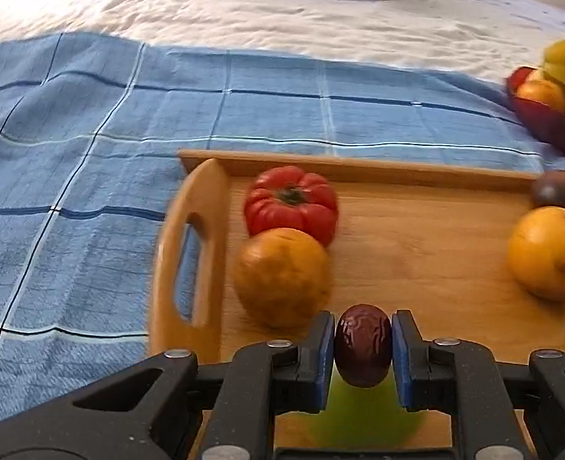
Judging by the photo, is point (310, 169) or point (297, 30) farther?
point (297, 30)

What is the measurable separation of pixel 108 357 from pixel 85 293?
0.163 ft

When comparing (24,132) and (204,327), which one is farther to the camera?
(24,132)

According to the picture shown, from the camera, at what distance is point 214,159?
0.354 meters

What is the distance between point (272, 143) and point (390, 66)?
0.282 m

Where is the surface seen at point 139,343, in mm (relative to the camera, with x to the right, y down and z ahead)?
(-80, 62, 243)

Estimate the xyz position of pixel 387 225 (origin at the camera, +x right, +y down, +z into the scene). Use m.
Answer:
(0.076, -0.003, 0.335)

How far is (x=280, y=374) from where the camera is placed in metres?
0.100

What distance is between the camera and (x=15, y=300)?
258 mm

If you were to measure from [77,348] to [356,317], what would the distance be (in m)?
0.175

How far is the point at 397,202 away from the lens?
35.5 centimetres

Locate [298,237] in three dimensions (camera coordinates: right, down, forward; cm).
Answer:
(0.8, 0.4, 24.8)

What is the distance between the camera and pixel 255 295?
0.238m

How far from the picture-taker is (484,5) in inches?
41.52

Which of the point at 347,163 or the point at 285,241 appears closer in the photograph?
the point at 285,241

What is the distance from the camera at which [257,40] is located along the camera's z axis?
0.644 meters

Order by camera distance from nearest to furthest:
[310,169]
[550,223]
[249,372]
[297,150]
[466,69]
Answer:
[249,372]
[550,223]
[310,169]
[297,150]
[466,69]

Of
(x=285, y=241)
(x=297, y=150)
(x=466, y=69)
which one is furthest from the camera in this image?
(x=466, y=69)

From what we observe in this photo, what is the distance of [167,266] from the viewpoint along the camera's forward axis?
0.809ft

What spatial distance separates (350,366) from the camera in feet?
0.428

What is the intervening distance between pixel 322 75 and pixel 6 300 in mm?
416

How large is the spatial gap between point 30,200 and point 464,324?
1.064ft

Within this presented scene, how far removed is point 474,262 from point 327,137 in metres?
0.187
